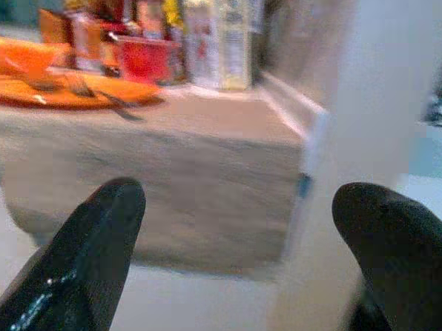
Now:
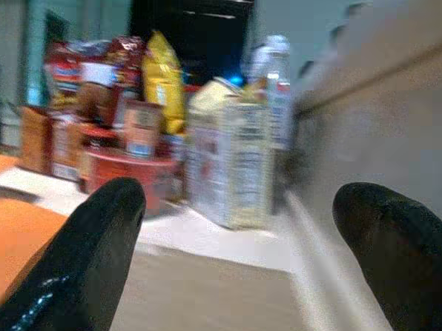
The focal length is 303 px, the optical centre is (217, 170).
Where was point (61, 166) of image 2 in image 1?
[82, 59]
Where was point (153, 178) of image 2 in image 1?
[166, 55]
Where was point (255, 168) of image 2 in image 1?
[239, 44]
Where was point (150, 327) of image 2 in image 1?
[195, 110]
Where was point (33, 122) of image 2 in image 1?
[51, 22]
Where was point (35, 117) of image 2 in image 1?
[53, 17]
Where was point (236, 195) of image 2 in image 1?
[225, 65]
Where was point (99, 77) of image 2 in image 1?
out of view
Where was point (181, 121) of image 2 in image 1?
[176, 13]
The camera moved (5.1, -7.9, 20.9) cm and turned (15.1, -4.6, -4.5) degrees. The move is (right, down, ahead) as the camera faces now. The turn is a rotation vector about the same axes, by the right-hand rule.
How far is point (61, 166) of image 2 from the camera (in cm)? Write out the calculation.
Same point in image 1: (82, 59)
Lens distortion: small
Corrected for the turn = (82, 59) rotated by (-15.1, 4.6, 4.5) degrees = (123, 137)
Disparity in x = 123 − 61 = 62 px
Pixels from centre = 123 − 217 = -94 px
Depth = (focal length × move right − pixels from centre × move ahead) / disparity = (303 × 5.1 − (-94) × 20.9) / 62 = (1545.3 − (-1964.6)) / 62 = 3509.9 / 62 = 56.6 cm
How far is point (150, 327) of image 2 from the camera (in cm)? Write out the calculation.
Same point in image 1: (195, 110)
Lens distortion: small
Corrected for the turn = (195, 110) rotated by (-15.1, 4.6, 4.5) degrees = (221, 190)
Disparity in y = 190 − 327 = -137 px
Pixels from centre = 190 − 170 = 20 px
Depth = (focal length × move down − pixels from centre × move ahead) / disparity = (303 × (-7.9) − 20 × 20.9) / (-137) = (-2393.7 − 418) / (-137) = -2811.7 / (-137) = 20.5 cm
